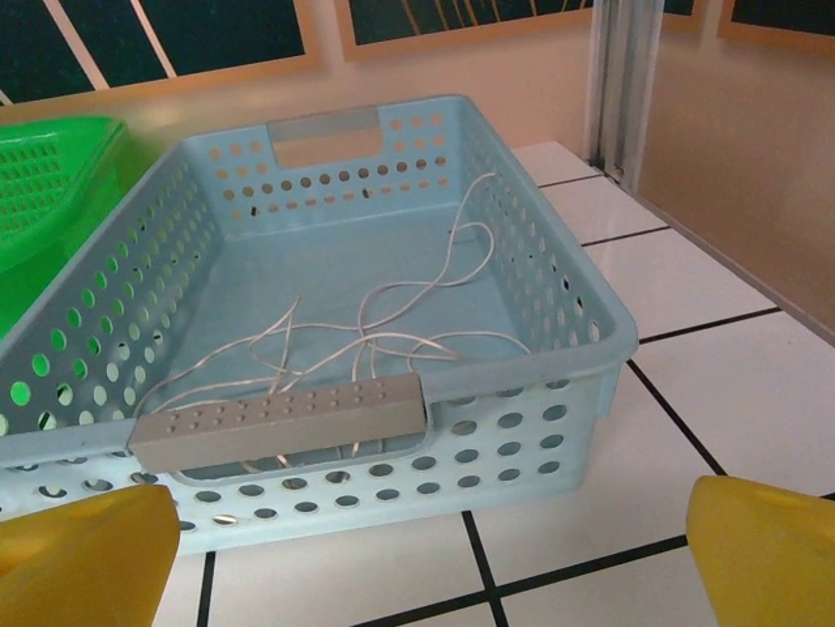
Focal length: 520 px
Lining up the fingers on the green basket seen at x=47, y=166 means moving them 29.3 centimeters left and 0.1 centimeters up.
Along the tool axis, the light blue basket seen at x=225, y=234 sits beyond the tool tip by 31.5 centimeters.
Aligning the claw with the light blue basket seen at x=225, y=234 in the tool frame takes 15.1 centimeters left and 4.6 centimeters down.
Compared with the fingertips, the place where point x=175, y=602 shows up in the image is lower.
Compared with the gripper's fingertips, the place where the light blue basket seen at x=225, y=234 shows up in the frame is higher.
